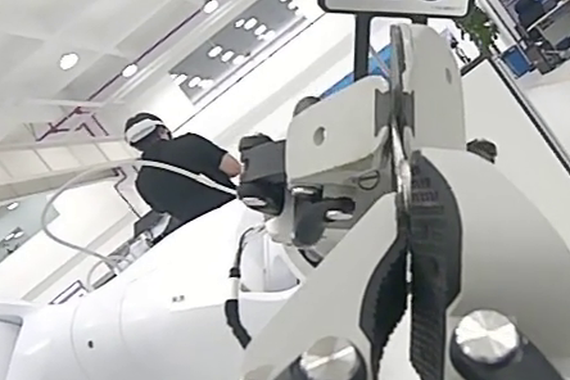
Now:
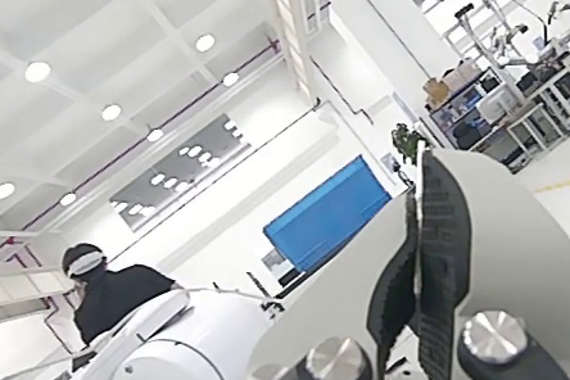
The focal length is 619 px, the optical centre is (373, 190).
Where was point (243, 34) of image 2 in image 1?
out of view
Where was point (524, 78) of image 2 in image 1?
out of view
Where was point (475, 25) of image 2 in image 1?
out of view
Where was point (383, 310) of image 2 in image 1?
on the gripper
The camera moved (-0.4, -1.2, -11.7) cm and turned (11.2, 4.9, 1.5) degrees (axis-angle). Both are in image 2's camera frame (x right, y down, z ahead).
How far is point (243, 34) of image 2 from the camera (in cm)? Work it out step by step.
Match in image 1: out of view, so can't triangulate
Depth ≈ 655.9 cm
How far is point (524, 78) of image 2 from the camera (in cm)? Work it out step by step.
Match in image 1: out of view, so can't triangulate
Depth ≈ 621.5 cm
